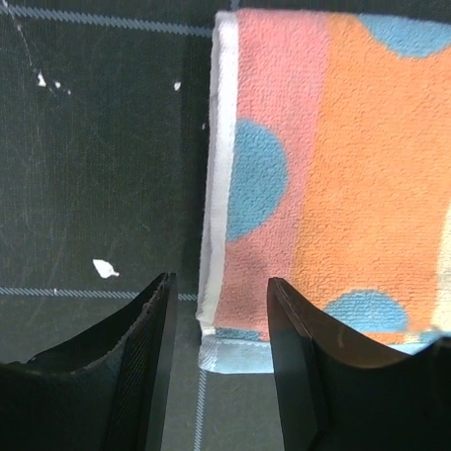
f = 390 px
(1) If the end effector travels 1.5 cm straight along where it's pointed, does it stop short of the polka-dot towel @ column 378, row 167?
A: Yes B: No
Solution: A
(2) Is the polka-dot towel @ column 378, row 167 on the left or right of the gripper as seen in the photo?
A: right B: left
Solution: A
